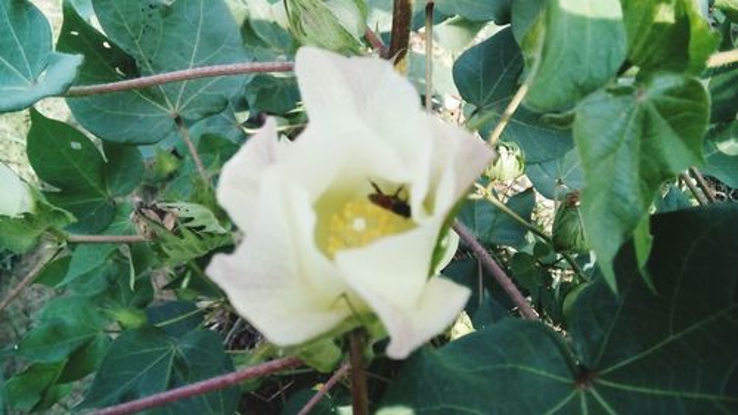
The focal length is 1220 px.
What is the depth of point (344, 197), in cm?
32.0
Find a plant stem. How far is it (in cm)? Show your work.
Location: (183, 77)
Opposite edges: (65, 95), (290, 62)
Size in the image = sqrt((290 - 65)**2 + (95 - 62)**2) = 227 px
Real size ~ 8.2 cm
Distance = focal length * real size / size in the image = 1220 * 8.2 / 227 = 44.1 cm
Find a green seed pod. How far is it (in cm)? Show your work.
Location: (570, 226)
Opposite edges: (568, 194), (571, 251)
Size in the image = sqrt((571 - 568)**2 + (251 - 194)**2) = 57 px
Real size ~ 2.2 cm
Distance = focal length * real size / size in the image = 1220 * 2.2 / 57 = 47.1 cm
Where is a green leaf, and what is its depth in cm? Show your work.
Location: (635, 152)
Opposite edges: (591, 245), (673, 74)
Size in the image = sqrt((673 - 591)**2 + (245 - 74)**2) = 190 px
Real size ~ 5.0 cm
Distance = focal length * real size / size in the image = 1220 * 5.0 / 190 = 32.1 cm
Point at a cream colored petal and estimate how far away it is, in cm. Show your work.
Location: (282, 272)
Opposite edges: (264, 176), (298, 343)
Size in the image = sqrt((298 - 264)**2 + (343 - 176)**2) = 170 px
Real size ~ 4.0 cm
Distance = focal length * real size / size in the image = 1220 * 4.0 / 170 = 28.7 cm
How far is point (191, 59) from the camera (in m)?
0.52
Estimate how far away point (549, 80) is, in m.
0.33
